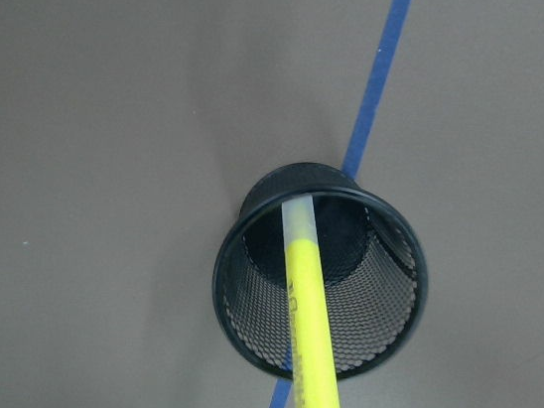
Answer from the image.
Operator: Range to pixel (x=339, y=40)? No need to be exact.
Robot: 0.26 m
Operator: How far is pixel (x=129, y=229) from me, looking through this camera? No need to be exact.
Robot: 0.28 m
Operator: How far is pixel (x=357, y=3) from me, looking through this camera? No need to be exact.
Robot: 0.25 m
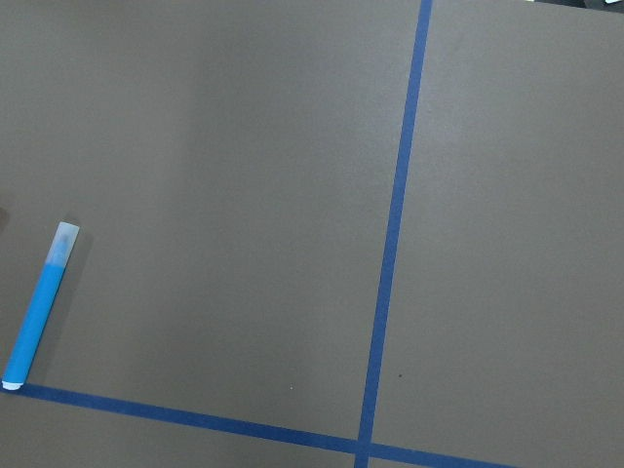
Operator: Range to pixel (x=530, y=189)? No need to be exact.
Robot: 0.38 m
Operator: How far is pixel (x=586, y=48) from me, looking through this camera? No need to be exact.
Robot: 0.40 m
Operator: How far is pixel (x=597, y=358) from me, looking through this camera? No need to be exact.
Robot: 0.35 m
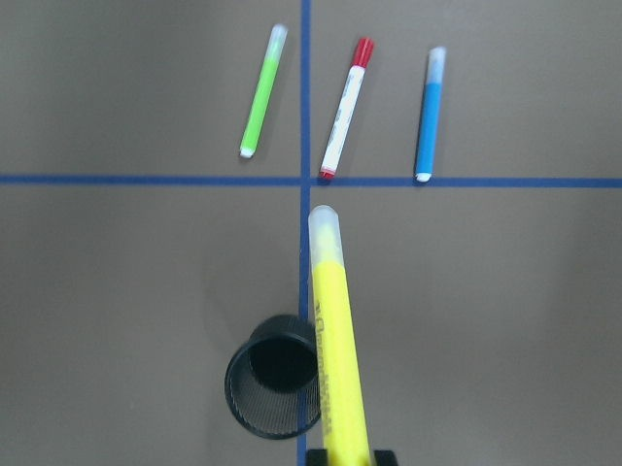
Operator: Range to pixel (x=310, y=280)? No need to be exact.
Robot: 0.47 m
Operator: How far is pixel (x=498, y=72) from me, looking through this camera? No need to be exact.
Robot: 0.47 m
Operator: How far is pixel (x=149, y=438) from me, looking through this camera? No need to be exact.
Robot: 0.47 m
